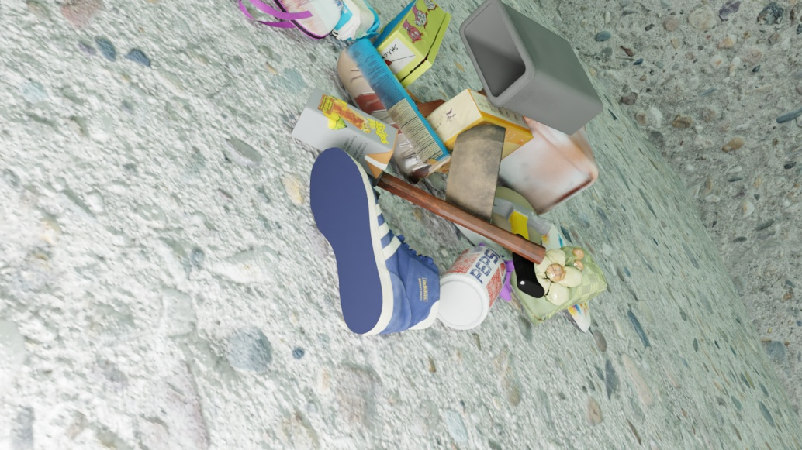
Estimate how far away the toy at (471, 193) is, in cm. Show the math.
Opposite edges: (485, 171), (485, 220)
True size across the line of sight ≈ 8.3 cm
Apparent size = 220 - 171 = 49 px
Focal length ≈ 710 px
Depth = focal length · true size / apparent size = 710 · 8.3 / 49 = 120.3 cm
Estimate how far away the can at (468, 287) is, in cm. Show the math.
Opposite edges: (491, 249), (446, 327)
True size across the line of sight ≈ 12.3 cm
Apparent size = √((491 - 446)² + (327 - 249)²) = 90 px
Depth = focal length · true size / apparent size = 710 · 12.3 / 90 = 97.0 cm
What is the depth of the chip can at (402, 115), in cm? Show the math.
Opposite edges: (348, 47), (434, 172)
True size across the line of sight ≈ 23.2 cm
Apparent size = √((434 - 348)² + (172 - 47)²) = 152 px
Depth = focal length · true size / apparent size = 710 · 23.2 / 152 = 108.4 cm
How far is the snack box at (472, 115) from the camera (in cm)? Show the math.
Opposite edges: (448, 149), (507, 110)
True size across the line of sight ≈ 12.0 cm
Apparent size = √((507 - 448)² + (149 - 110)²) = 71 px
Depth = focal length · true size / apparent size = 710 · 12.0 / 71 = 120.0 cm
